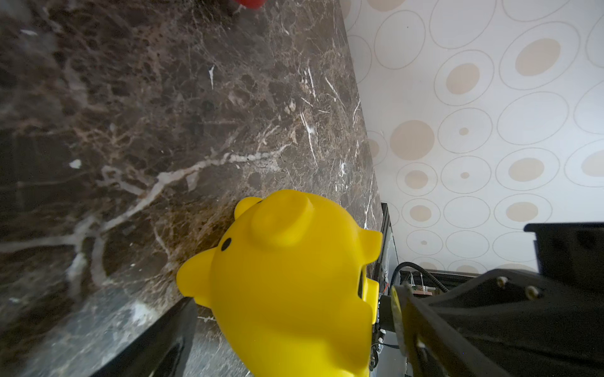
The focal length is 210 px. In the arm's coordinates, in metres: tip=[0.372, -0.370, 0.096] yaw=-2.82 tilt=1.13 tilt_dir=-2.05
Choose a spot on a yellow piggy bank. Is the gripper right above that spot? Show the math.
Yellow piggy bank: pixel (288, 292)
Spot straight below the gripper: (299, 307)
Error right in the picture ≈ -0.008 m
Error up in the picture ≈ 0.007 m
Picture right, in the arm's axes = (cos(yaw), sin(yaw)) = (cos(-2.82), sin(-2.82)) = (-0.949, -0.316)
Picture up, in the arm's axes = (-sin(yaw), cos(yaw)) = (0.316, -0.949)
Move = error right × picture right + error up × picture up = -0.008 × (-0.949, -0.316) + 0.007 × (0.316, -0.949) = (0.010, -0.004) m
Goal = tip + move = (0.372, -0.370) + (0.010, -0.004) = (0.382, -0.374) m
Distance to move = √(0.010² + (-0.004)²) = 0.011 m
Lined up (within 0.02 m)? 0.011 < 0.02, so yes
